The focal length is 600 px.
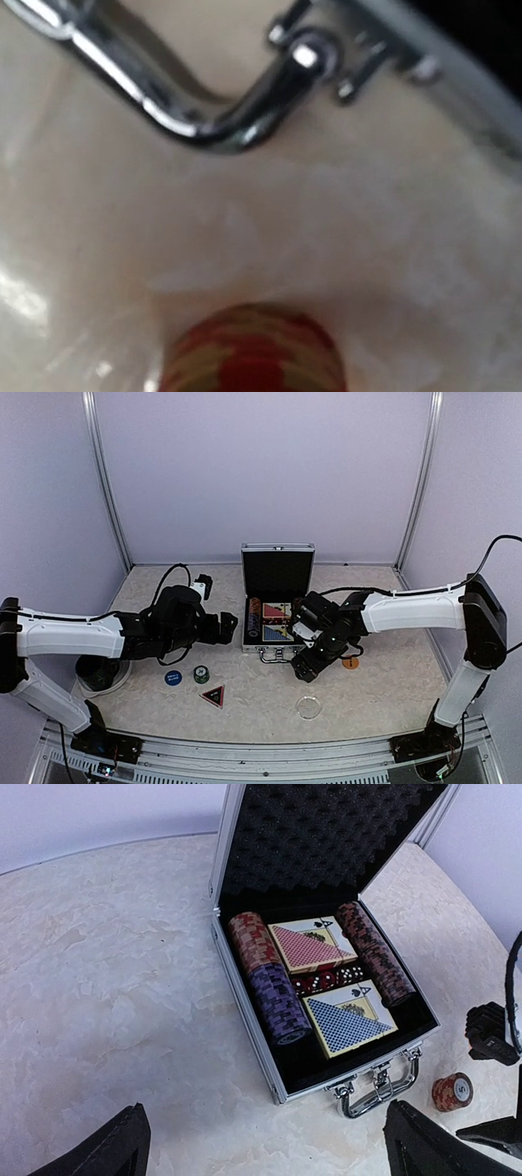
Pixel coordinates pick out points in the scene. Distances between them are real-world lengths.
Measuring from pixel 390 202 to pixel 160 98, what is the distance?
5.5cm

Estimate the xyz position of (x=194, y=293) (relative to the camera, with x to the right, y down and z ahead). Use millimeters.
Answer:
(-15, 21, 130)

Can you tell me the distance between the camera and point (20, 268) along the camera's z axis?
4.98 inches

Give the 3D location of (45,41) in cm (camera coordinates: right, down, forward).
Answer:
(-4.5, -3.3, 12.0)

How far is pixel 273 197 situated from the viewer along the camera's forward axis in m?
0.128

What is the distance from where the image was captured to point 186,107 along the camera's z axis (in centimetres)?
11.6

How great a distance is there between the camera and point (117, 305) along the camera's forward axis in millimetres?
129

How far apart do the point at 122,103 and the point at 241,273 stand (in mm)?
45

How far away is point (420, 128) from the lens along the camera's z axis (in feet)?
0.423

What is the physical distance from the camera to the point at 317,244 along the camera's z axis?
0.131 metres

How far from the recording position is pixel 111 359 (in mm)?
131

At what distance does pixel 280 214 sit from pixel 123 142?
3.7 cm

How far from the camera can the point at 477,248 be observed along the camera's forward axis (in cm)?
13.4

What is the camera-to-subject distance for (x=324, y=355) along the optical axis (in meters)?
0.118

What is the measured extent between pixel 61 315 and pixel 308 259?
0.185ft

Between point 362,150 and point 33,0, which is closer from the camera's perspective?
point 33,0

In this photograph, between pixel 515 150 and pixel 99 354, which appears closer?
pixel 515 150

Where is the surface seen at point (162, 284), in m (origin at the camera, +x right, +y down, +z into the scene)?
(-0.021, 0.019, 0.129)

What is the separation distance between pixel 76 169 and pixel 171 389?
5.2 centimetres

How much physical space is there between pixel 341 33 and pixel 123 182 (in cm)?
5.6
